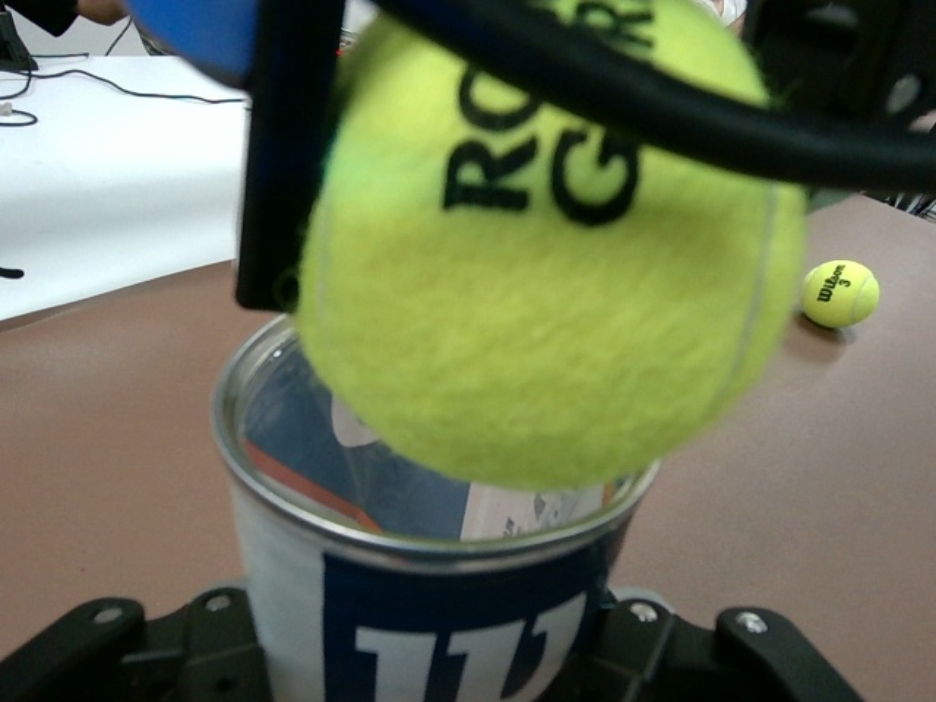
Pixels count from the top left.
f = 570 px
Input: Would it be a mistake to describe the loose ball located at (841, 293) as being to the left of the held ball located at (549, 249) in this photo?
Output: yes
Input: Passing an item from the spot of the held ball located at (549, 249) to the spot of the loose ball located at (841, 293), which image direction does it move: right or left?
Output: right
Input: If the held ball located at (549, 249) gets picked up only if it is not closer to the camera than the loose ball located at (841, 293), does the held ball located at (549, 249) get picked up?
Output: no
